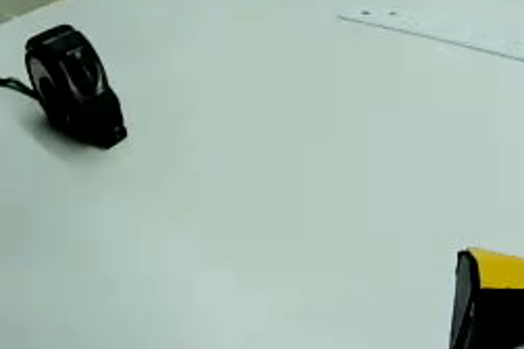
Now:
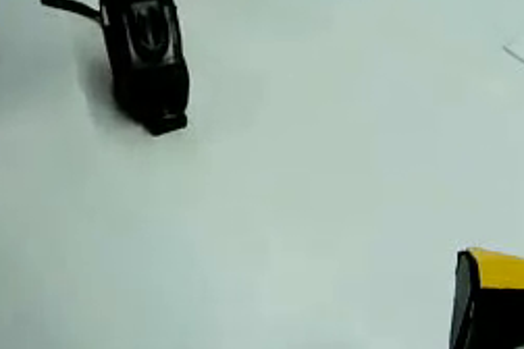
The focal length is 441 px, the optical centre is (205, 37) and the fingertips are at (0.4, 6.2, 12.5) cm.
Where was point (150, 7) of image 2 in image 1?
[81, 50]
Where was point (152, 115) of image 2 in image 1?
[102, 133]
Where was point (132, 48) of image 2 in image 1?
[73, 87]
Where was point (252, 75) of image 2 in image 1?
[158, 89]
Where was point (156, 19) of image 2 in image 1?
[88, 59]
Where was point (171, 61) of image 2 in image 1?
[102, 90]
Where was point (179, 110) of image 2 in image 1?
[120, 124]
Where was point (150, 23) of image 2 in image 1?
[84, 63]
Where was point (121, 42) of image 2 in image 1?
[63, 84]
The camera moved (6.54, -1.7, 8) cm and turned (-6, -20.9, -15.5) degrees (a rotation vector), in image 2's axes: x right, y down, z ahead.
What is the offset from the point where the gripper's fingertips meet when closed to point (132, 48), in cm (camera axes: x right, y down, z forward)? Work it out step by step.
Match in image 1: (73, 87)
Lens distortion: small
With the camera's turn undone = (73, 87) rotated by (6, 20.9, 15.5) degrees = (234, 25)
Disparity in x = 234 - 132 = 102 px
Pixels from centre = 234 - 205 = 29 px
Depth = (focal length × move right - pixels from centre × move ahead) / disparity = (441 × 6.54 - 29 × 8) / 102 = (2884.14 - 232) / 102 = 2652.14 / 102 = 26.0 cm
Right of the camera = (x - centre x) × depth / focal length = (132 - 205) × 26.0 / 441 = -4.3 cm
Down from the camera = (y - centre y) × depth / focal length = (48 - 37) × 26.0 / 441 = 0.6 cm
Offset = (right, down, depth) - fingertips = (-4.3, 0.6, 26.0) - (0.4, 6.2, 12.5) = (-4.7, -5.6, 13.5) cm
Between the fingers? no
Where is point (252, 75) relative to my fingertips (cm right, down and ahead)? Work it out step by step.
Match in image 1: (158, 89)
Lens distortion: small
With the camera's turn undone = (158, 89) rotated by (6, 20.9, 15.5) degrees = (313, 51)
Disparity in x = 313 - 252 = 61 px
Pixels from centre = 313 - 205 = 108 px
Depth = (focal length × move right - pixels from centre × move ahead) / disparity = (441 × 6.54 - 108 × 8) / 61 = (2884.14 - 864) / 61 = 2020.14 / 61 = 33.1 cm
Right of the camera = (x - centre x) × depth / focal length = (252 - 205) × 33.1 / 441 = 3.5 cm
Down from the camera = (y - centre y) × depth / focal length = (75 - 37) × 33.1 / 441 = 2.9 cm
Offset = (right, down, depth) - fingertips = (3.5, 2.9, 33.1) - (0.4, 6.2, 12.5) = (3.1, -3.3, 20.6) cm
Between the fingers? no
